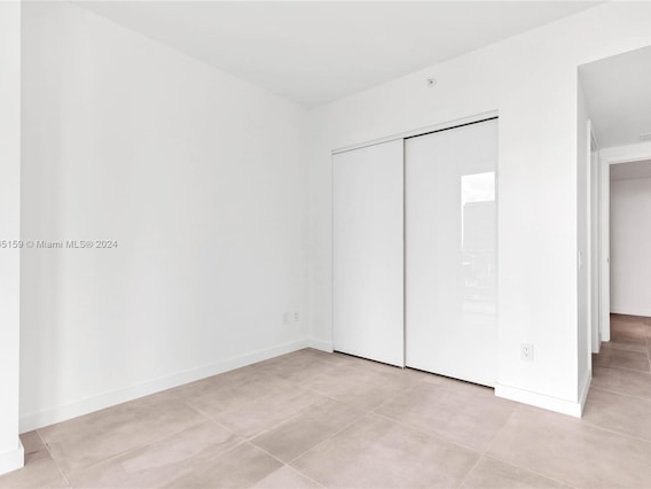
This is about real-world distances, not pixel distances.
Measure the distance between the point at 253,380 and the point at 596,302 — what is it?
12.1 ft

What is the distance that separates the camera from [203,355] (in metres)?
3.13

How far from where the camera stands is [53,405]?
7.73ft

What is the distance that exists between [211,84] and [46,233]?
5.69ft

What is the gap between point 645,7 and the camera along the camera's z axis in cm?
212

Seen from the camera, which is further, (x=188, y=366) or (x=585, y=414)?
(x=188, y=366)

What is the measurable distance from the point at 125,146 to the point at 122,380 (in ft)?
5.48

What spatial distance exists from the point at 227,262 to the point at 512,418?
98.1 inches

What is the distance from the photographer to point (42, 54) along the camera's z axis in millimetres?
2342

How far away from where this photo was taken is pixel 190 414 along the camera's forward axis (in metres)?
2.45

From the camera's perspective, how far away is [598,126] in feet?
11.7

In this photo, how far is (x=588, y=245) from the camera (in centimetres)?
294

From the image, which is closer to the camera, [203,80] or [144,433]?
[144,433]

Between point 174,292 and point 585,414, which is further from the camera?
point 174,292

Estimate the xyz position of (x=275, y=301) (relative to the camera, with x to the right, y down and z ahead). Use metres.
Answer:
(-0.50, 0.57, 3.75)

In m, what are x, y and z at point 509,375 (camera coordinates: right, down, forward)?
(1.34, 0.96, 2.64)

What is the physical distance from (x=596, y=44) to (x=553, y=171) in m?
0.82

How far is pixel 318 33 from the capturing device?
2696 mm

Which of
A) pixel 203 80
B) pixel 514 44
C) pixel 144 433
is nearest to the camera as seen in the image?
pixel 144 433

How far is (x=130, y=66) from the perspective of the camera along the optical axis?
2724 millimetres

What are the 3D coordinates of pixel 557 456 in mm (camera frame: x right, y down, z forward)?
(1219, 1109, 1894)

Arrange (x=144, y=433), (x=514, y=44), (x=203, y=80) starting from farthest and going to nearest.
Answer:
(x=203, y=80) > (x=514, y=44) > (x=144, y=433)

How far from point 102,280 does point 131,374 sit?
2.34 feet
